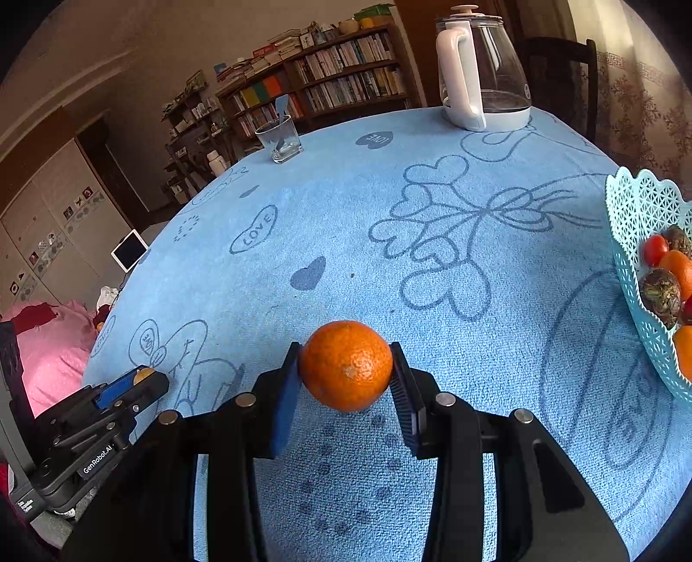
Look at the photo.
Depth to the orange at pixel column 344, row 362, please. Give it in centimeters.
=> roughly 9.3 cm
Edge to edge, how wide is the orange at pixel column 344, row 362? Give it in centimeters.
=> roughly 3.6 cm
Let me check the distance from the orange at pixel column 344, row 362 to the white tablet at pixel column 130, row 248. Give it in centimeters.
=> roughly 168.7 cm
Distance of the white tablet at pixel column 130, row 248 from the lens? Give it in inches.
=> roughly 47.0 in
